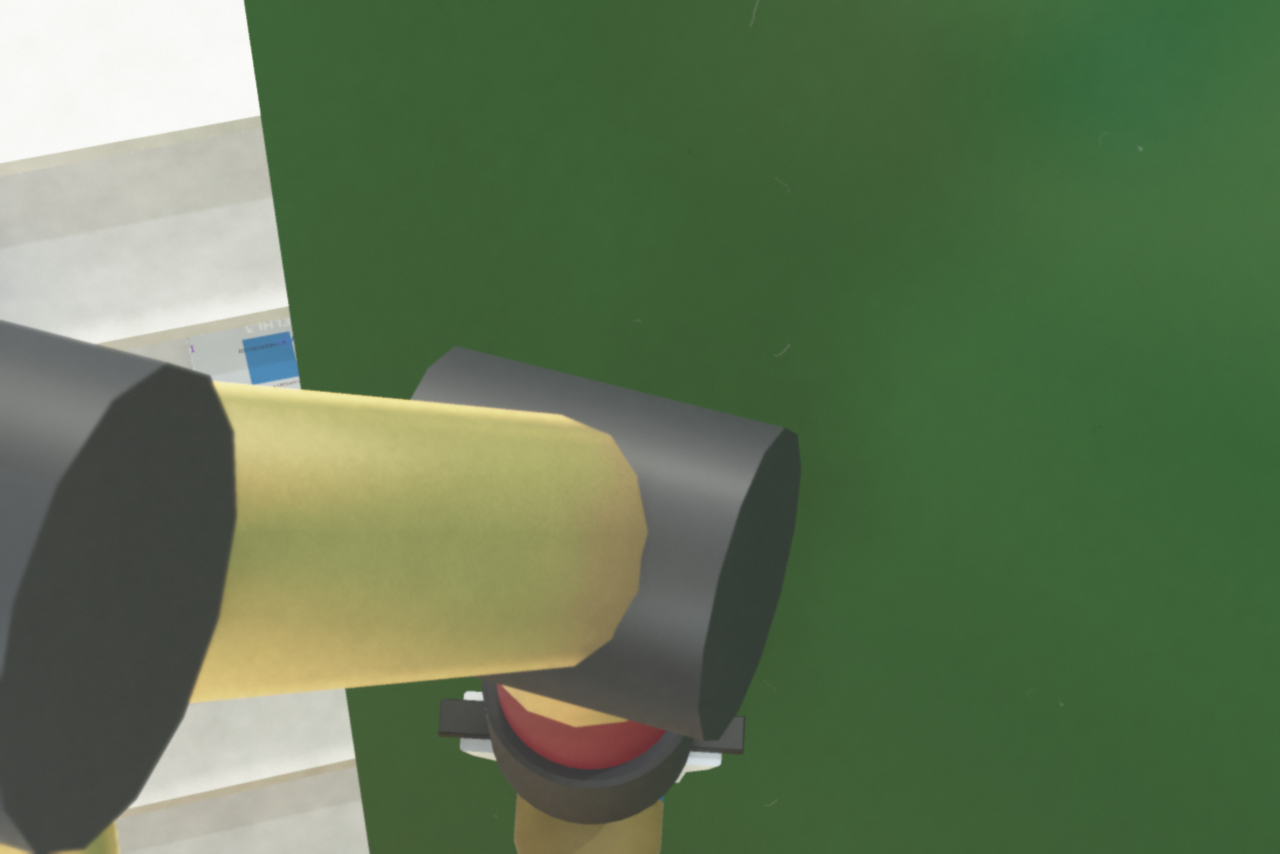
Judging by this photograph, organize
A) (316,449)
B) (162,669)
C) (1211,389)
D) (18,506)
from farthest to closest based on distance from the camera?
1. (1211,389)
2. (316,449)
3. (162,669)
4. (18,506)

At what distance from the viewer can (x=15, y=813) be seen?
0.428m

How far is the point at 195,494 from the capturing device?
464mm

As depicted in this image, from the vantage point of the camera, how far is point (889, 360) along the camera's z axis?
1.052 m

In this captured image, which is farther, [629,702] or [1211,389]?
[1211,389]

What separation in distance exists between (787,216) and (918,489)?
0.409 feet

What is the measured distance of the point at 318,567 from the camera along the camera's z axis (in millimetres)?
528

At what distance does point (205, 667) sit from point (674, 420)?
0.204 metres

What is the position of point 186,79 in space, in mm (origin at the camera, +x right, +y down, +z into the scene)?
(-251, -192, 1614)

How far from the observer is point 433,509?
1.873 feet

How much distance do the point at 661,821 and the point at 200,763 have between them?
1132mm

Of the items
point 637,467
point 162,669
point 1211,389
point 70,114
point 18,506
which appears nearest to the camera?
point 18,506

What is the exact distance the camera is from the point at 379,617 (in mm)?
556

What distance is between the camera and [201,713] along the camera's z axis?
204.7cm

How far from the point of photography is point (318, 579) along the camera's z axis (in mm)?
528

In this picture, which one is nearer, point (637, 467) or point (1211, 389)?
point (637, 467)

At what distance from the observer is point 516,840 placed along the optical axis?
930 mm

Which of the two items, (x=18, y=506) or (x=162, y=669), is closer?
(x=18, y=506)

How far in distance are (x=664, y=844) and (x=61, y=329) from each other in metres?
0.537

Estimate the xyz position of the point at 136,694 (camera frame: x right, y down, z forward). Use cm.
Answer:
(-8.0, 4.2, 46.1)

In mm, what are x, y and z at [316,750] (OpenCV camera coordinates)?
(-224, 224, 2023)

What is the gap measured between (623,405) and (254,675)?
18.2cm

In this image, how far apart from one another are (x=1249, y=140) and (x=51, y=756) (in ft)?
1.802
